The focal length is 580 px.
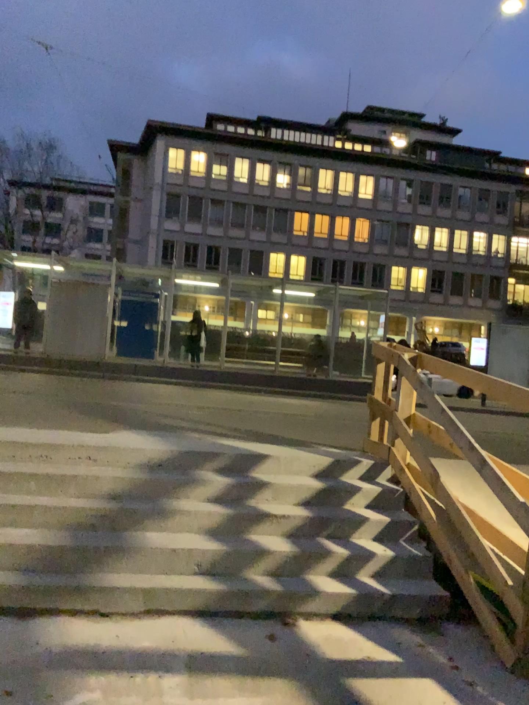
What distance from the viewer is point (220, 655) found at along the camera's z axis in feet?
10.4

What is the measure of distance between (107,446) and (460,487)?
274 cm

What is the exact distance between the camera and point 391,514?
15.0 feet

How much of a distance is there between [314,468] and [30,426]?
95.4 inches

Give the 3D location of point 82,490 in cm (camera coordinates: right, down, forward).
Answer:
(-134, 107, 431)

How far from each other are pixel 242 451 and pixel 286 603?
1.48 metres

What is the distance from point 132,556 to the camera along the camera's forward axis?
3.84 meters

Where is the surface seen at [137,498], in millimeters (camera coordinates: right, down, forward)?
(-928, 1135, 4309)

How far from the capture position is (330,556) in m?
4.13

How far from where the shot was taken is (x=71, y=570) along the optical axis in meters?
3.66

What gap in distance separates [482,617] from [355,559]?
3.06ft

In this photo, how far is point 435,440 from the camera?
446 centimetres

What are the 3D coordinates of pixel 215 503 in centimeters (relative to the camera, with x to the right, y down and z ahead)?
(-36, 120, 439)

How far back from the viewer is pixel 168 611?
3514 mm

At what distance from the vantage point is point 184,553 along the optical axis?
3.95 m

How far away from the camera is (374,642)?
3.42 m
